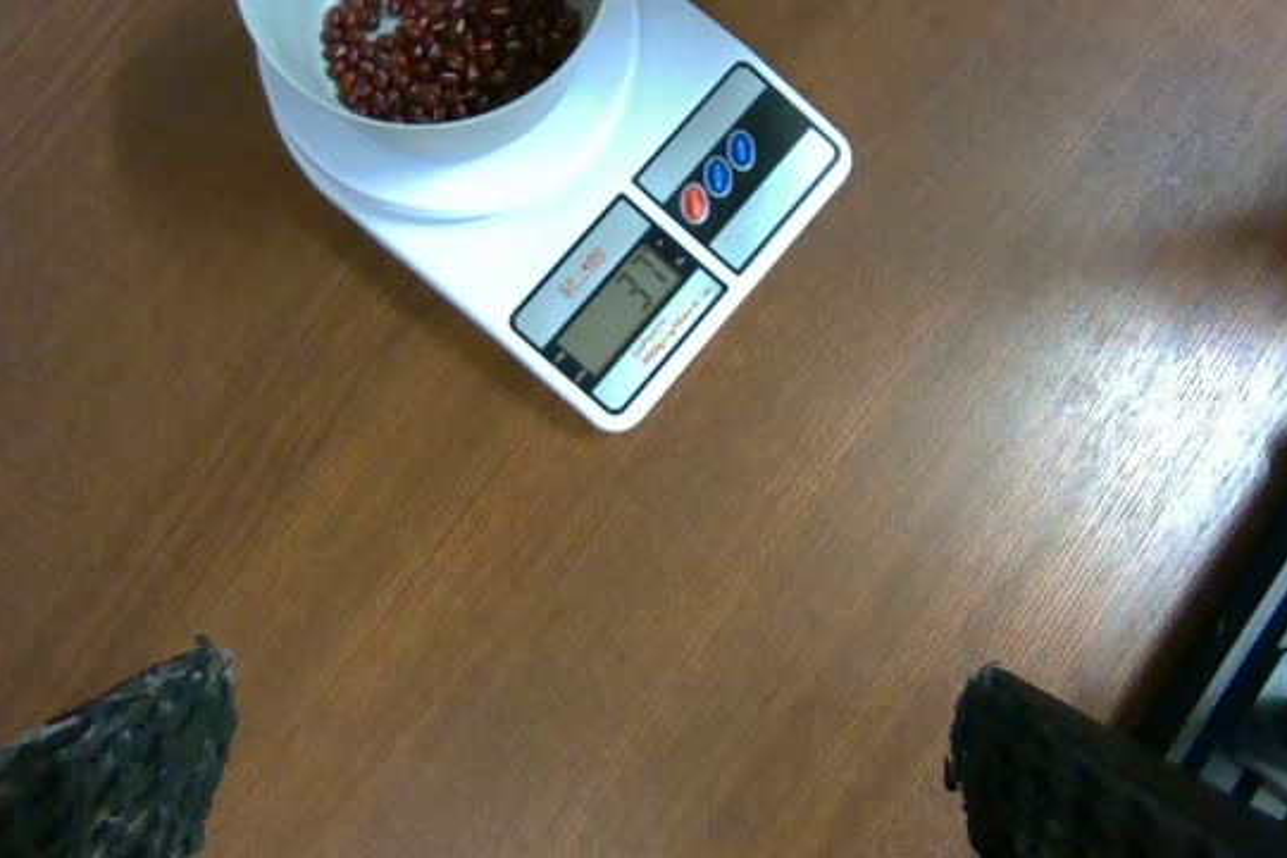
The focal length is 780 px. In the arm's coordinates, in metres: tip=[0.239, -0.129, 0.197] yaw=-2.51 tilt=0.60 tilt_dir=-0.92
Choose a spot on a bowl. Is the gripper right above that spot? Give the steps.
Bowl: at (454, 141)
Going straight down, the gripper lands at: (609, 592)
Error right in the image ≈ -0.051 m
Error up in the image ≈ 0.147 m
Image right, in the arm's axes = (cos(yaw), sin(yaw)) = (cos(-2.51), sin(-2.51)) = (-0.807, -0.590)
Image up, in the arm's axes = (-sin(yaw), cos(yaw)) = (0.590, -0.807)
Move = error right × image right + error up × image up = -0.051 × (-0.807, -0.590) + 0.147 × (0.590, -0.807) = (0.128, -0.089) m
Target = tip + move = (0.239, -0.129) + (0.128, -0.089) = (0.367, -0.218) m
Length of the move = √(0.128² + (-0.089)²) = 0.156 m
Lined up (within 0.02 m)? 0.156 ≥ 0.02, so no
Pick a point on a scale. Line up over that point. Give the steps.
Scale: at (597, 237)
Going straight down, the gripper lands at: (609, 592)
Error right in the image ≈ -0.006 m
Error up in the image ≈ 0.134 m
Image right, in the arm's axes = (cos(yaw), sin(yaw)) = (cos(-2.51), sin(-2.51)) = (-0.807, -0.590)
Image up, in the arm's axes = (-sin(yaw), cos(yaw)) = (0.590, -0.807)
Move = error right × image right + error up × image up = -0.006 × (-0.807, -0.590) + 0.134 × (0.590, -0.807) = (0.084, -0.105) m
Target = tip + move = (0.239, -0.129) + (0.084, -0.105) = (0.323, -0.234) m
Length of the move = √(0.084² + (-0.105)²) = 0.134 m
Lined up already (within 0.02 m)? 0.134 ≥ 0.02, so no
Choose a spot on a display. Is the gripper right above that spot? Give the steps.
Display: at (597, 334)
Going straight down, the gripper lands at: (609, 592)
Error right in the image ≈ -0.006 m
Error up in the image ≈ 0.097 m
Image right, in the arm's axes = (cos(yaw), sin(yaw)) = (cos(-2.51), sin(-2.51)) = (-0.807, -0.590)
Image up, in the arm's axes = (-sin(yaw), cos(yaw)) = (0.590, -0.807)
Move = error right × image right + error up × image up = -0.006 × (-0.807, -0.590) + 0.097 × (0.590, -0.807) = (0.062, -0.075) m
Target = tip + move = (0.239, -0.129) + (0.062, -0.075) = (0.301, -0.204) m
Length of the move = √(0.062² + (-0.075)²) = 0.097 m
Lined up (within 0.02 m)? 0.097 ≥ 0.02, so no
